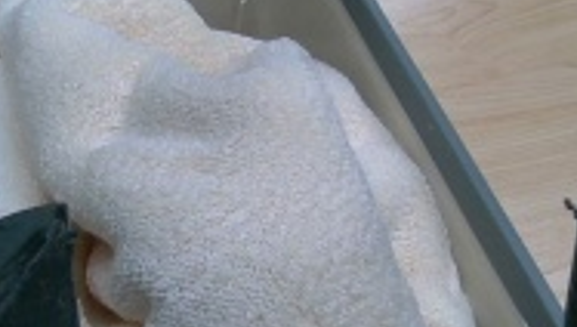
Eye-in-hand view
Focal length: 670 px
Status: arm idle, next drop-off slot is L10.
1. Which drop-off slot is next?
Slot L10.
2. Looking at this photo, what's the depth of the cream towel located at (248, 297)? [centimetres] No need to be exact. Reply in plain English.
Somewhere near 13 cm.
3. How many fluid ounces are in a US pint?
There are 16 US fluid ounces in a US pint.
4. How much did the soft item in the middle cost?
I can't tell from the photo.
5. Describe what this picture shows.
A fluffy cream towel lies bunched up in a container with a grey rim, with dark gripper parts at the edges of the view.
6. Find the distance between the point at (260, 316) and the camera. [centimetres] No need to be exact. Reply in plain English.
About 13 cm from the camera.
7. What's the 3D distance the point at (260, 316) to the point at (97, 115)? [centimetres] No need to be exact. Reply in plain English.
Roughly 7 cm in a straight line.
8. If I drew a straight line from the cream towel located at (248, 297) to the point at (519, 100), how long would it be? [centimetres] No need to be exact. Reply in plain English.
The distance is about 25 cm.
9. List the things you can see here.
A cream towel, a grey-rimmed container, a light wood-look surface and parts of a dark gripper.
